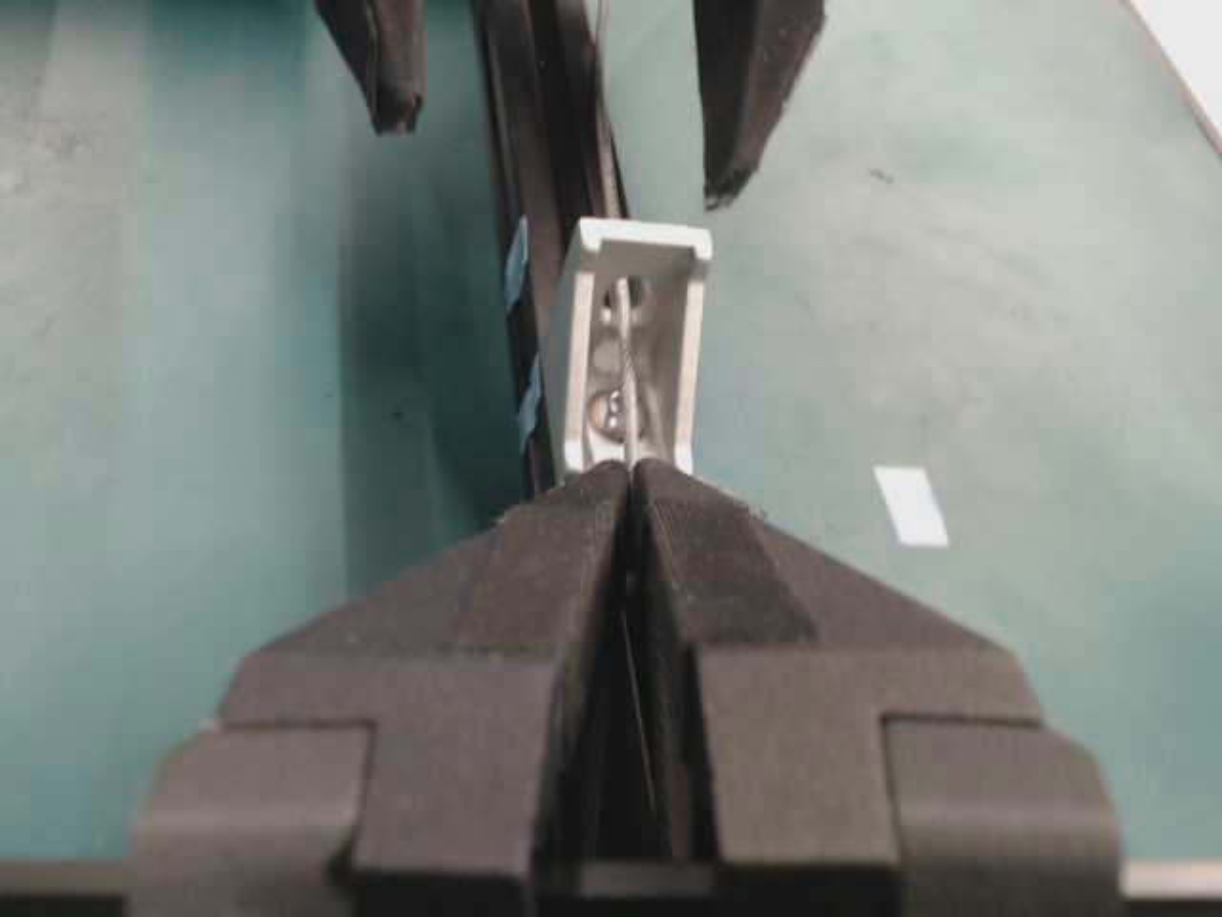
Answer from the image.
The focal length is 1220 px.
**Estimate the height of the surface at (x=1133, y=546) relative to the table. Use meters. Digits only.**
0.000

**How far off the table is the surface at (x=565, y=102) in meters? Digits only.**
0.033

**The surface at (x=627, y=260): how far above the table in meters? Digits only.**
0.059

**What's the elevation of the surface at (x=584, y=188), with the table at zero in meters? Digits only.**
0.034

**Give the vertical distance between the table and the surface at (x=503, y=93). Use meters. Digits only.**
0.033

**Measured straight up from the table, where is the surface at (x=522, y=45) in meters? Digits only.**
0.033

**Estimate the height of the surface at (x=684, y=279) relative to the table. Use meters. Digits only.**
0.058

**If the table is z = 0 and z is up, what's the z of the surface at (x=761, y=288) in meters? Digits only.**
0.000

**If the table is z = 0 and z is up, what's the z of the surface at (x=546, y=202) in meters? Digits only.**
0.036

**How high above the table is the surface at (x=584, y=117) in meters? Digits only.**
0.035

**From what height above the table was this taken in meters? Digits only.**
0.175

